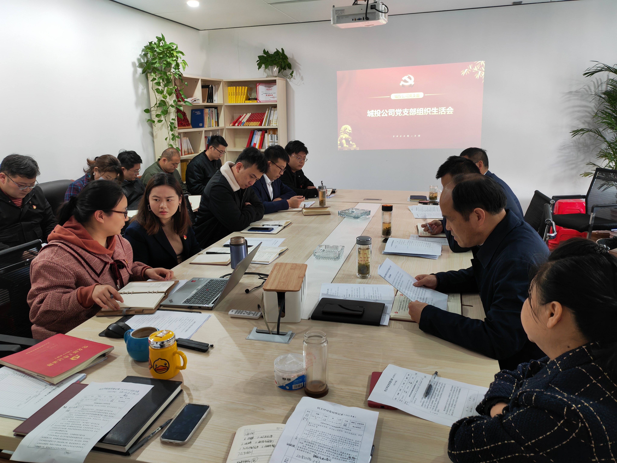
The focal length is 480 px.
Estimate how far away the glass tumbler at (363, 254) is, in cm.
224.6
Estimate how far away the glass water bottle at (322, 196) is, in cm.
408.2
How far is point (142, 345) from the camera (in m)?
1.526
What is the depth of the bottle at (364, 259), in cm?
224.6
